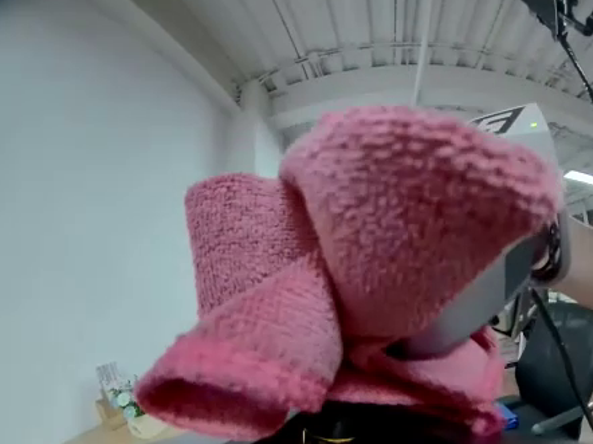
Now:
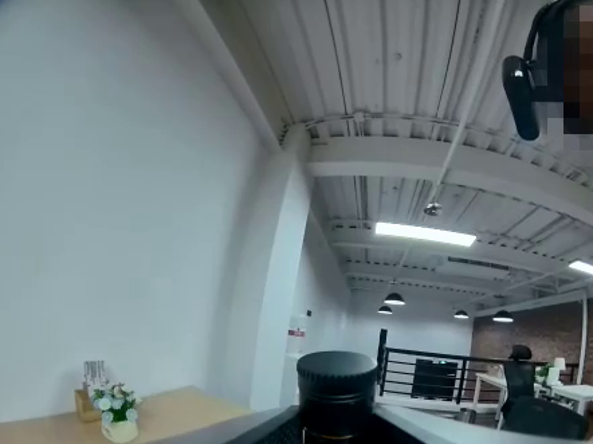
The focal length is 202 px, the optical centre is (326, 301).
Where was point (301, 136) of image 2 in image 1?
[257, 91]
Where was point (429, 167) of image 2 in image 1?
[400, 92]
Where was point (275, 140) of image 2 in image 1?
[232, 101]
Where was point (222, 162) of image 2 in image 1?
[181, 136]
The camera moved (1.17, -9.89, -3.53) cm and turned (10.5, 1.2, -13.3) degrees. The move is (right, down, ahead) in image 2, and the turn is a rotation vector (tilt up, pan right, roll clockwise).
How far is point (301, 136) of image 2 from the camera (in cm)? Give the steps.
Same point in image 1: (257, 91)
Lens distortion: too large to triangulate
Estimated depth ~ 144.2 cm
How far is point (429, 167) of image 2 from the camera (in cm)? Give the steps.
Same point in image 1: (400, 92)
Lens distortion: too large to triangulate
Estimated depth ~ 138.8 cm
